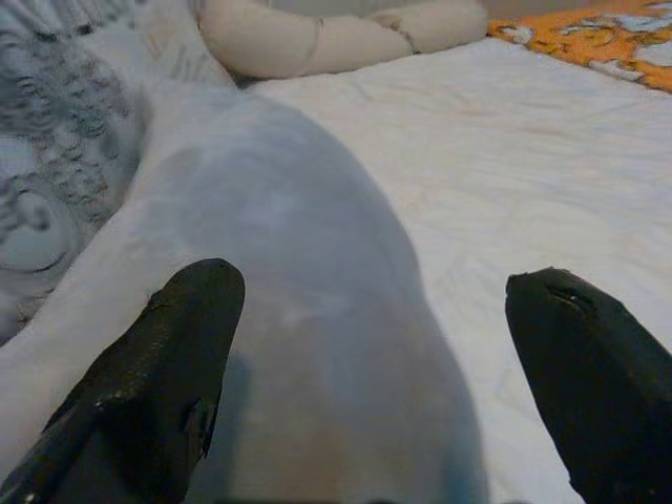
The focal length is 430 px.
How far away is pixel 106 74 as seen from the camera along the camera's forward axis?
34.6 centimetres

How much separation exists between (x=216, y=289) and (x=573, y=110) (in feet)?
2.668

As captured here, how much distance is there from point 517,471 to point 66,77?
396 mm

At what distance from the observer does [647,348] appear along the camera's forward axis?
67 mm

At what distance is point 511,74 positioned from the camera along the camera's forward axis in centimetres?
90.1

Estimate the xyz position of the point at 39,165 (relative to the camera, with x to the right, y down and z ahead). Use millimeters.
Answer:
(-162, -50, 234)

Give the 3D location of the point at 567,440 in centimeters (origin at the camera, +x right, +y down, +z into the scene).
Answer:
(4.2, 3.4, 7.9)

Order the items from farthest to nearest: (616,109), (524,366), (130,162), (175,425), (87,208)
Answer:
(616,109) → (130,162) → (87,208) → (524,366) → (175,425)

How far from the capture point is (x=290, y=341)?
0.445 feet

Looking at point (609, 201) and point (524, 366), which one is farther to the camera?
point (609, 201)

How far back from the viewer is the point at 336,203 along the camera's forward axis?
22.9 cm

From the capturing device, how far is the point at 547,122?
709 millimetres

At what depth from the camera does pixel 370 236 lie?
0.224m

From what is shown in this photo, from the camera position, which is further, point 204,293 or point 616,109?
point 616,109

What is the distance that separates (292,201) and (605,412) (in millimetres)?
159

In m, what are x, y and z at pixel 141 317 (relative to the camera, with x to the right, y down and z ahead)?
(-0.034, 0.011, 0.075)

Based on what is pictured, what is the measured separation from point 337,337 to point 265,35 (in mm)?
993

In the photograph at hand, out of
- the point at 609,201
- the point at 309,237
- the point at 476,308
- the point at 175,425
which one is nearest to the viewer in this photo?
the point at 175,425

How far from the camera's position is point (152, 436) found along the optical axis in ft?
0.208

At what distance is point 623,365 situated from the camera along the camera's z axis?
0.066 metres

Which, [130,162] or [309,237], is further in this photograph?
[130,162]

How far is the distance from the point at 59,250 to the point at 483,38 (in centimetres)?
121.8

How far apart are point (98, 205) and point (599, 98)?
824 millimetres
